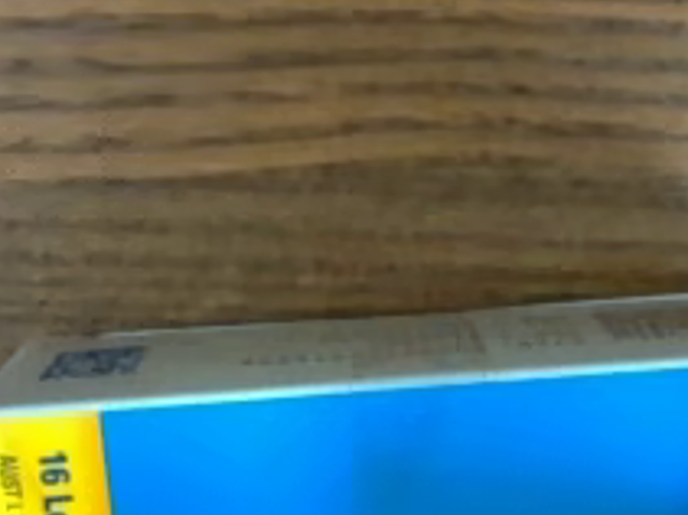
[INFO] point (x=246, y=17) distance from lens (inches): 4.5
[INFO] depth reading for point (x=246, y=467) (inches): 3.7
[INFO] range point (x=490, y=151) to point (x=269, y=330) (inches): 1.2
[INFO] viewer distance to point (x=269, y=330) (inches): 4.7
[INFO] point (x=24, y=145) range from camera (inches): 4.6
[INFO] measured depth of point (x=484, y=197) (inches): 4.7
